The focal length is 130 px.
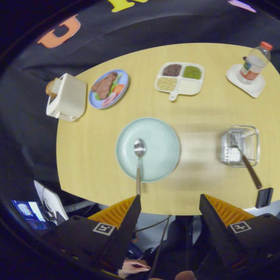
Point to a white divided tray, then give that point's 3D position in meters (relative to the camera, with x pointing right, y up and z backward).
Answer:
[179, 79], at (0.119, 0.235, -0.359)

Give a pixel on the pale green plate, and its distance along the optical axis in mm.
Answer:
[161, 149], 355 mm

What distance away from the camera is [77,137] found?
1.710 feet

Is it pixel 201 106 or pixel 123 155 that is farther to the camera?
pixel 123 155

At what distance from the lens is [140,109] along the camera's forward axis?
0.41m

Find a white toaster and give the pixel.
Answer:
(67, 97)

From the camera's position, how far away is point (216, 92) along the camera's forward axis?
32.0cm

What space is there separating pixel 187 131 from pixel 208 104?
12.2 cm

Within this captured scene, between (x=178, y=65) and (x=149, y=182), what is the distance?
18.94 inches

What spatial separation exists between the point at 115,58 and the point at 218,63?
1.700 feet

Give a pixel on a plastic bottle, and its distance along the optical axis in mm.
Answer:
(254,63), 160 mm

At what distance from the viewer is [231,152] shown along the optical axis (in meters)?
0.26

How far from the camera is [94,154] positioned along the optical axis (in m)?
0.46

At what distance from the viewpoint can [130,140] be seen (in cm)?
39.6

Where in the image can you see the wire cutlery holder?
(239, 146)

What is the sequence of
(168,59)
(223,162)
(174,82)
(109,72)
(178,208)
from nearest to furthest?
(223,162) → (178,208) → (174,82) → (168,59) → (109,72)

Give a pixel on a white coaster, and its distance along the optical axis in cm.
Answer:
(251, 86), 25.9 cm

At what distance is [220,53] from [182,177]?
0.60m

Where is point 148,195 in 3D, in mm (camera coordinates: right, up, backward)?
(15, -194, -353)

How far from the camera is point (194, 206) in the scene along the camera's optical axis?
0.29 metres

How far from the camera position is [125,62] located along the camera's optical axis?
49.6cm

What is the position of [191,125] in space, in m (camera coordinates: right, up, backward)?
(0.146, 0.049, -0.336)

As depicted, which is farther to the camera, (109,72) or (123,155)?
(109,72)
